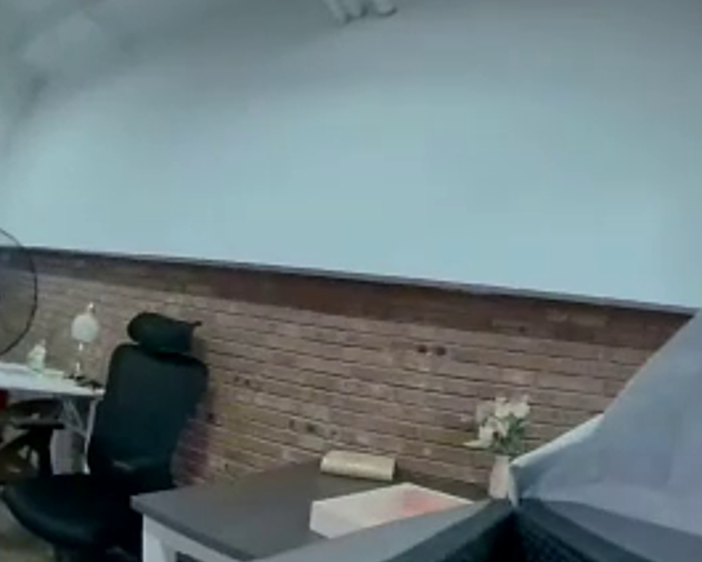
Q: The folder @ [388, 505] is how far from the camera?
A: 0.9 metres, roughly.
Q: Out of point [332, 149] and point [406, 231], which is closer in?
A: Point [406, 231] is closer.
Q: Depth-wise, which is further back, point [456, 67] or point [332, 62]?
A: Point [332, 62] is further.
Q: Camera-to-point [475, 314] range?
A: 1.4 metres, roughly.
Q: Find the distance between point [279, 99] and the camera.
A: Maybe 2.0 metres.
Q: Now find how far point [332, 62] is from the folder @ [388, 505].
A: 1.9 metres
